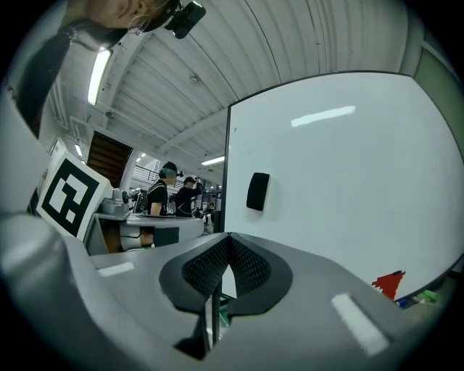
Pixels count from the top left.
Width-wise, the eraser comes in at 0.05 m.
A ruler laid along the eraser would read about 0.11 m.
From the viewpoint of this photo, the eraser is 0.31 m away.
